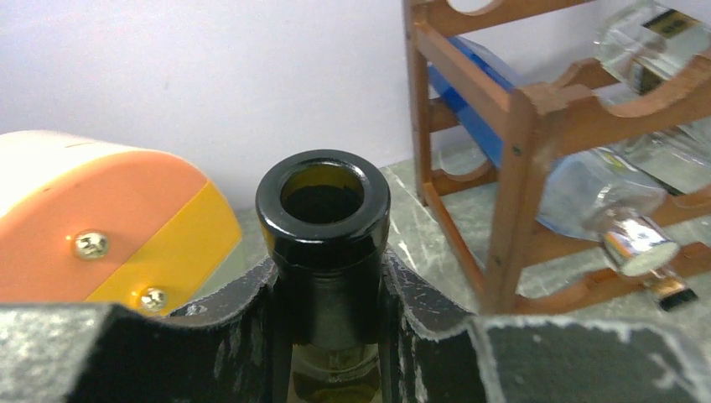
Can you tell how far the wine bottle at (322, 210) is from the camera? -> The camera is separated from the wine bottle at (322, 210) by 11.5 centimetres.
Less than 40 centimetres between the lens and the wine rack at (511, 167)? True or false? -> true
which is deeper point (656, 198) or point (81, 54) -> Seen from the camera, of point (656, 198) and point (81, 54) the further one is point (81, 54).
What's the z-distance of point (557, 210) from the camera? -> From where the picture was taken, point (557, 210) is about 24.8 centimetres away.
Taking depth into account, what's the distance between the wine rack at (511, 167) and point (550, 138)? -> A straight line from the wine rack at (511, 167) to point (550, 138) would be 3.4 centimetres long.
